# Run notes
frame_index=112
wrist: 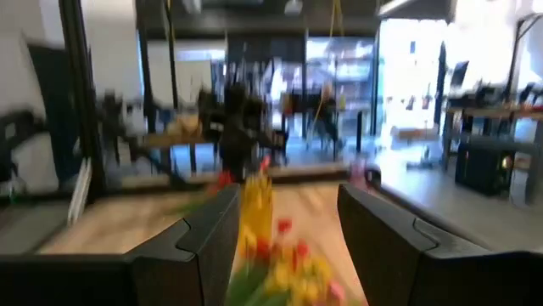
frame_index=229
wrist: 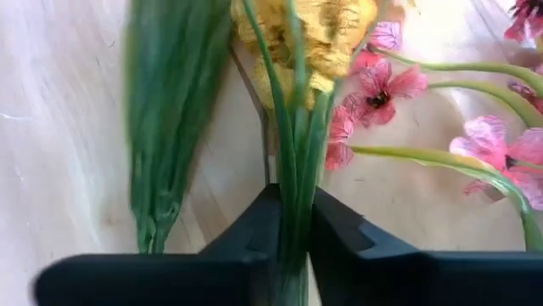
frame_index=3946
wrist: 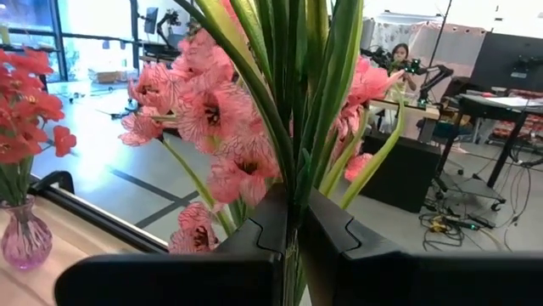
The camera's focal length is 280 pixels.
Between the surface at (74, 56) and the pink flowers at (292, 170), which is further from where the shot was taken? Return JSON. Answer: {"result": "surface at (74, 56)"}
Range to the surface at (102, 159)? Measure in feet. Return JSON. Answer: {"result_ft": 8.7}
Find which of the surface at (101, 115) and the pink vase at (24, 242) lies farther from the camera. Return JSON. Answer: {"result": "surface at (101, 115)"}
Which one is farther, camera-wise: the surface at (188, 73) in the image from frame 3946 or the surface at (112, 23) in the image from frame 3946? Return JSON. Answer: {"result": "surface at (112, 23) in the image from frame 3946"}
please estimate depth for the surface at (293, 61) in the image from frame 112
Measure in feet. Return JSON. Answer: {"result_ft": 14.9}
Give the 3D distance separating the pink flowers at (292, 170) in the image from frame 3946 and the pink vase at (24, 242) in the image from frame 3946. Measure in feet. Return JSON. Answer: {"result_ft": 1.6}
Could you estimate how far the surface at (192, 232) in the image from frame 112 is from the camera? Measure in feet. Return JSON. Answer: {"result_ft": 0.2}
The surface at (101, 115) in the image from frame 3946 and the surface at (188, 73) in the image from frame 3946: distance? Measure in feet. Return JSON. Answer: {"result_ft": 14.7}
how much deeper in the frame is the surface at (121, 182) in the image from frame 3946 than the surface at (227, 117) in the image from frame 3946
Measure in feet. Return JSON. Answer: {"result_ft": 7.1}
